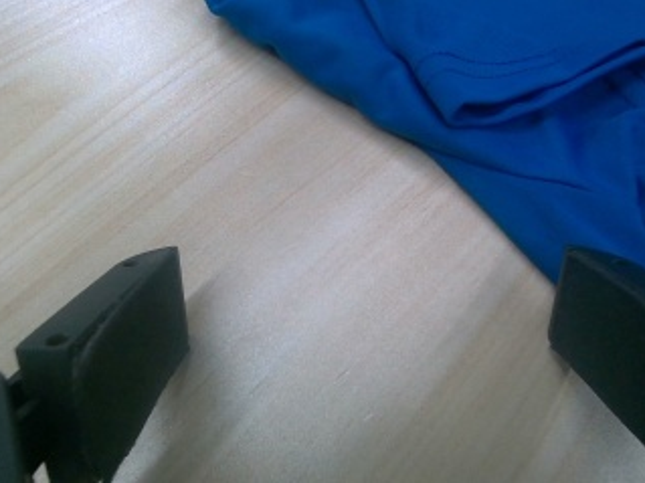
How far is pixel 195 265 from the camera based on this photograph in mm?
110

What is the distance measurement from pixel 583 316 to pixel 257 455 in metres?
0.069

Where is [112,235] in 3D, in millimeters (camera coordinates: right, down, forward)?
(-54, -2, 113)

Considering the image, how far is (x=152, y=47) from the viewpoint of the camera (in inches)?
5.67

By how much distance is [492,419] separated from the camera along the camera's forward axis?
3.71 inches

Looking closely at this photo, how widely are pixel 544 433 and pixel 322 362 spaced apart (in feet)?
0.164

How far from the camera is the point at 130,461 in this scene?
0.091 m

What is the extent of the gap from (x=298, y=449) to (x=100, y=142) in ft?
0.327

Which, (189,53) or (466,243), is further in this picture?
(189,53)

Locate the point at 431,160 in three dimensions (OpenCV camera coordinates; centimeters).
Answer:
(3.1, -2.3, 12.4)

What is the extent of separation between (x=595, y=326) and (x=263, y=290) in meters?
0.069

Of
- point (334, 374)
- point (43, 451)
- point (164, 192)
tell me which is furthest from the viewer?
point (164, 192)

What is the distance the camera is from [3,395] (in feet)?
0.189

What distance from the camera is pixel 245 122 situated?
0.427 ft

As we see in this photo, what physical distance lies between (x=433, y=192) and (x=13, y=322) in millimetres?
109

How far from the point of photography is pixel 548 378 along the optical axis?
98mm

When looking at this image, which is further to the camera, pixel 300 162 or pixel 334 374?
pixel 300 162

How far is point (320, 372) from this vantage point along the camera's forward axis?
3.88 inches

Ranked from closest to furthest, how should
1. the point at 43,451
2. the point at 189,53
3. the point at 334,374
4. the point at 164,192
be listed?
1. the point at 43,451
2. the point at 334,374
3. the point at 164,192
4. the point at 189,53

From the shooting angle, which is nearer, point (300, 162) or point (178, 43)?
point (300, 162)

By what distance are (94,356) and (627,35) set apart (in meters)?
0.167

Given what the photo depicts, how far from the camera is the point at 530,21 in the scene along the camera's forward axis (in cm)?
14.1

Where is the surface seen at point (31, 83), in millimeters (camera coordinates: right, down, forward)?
(-91, -49, 137)
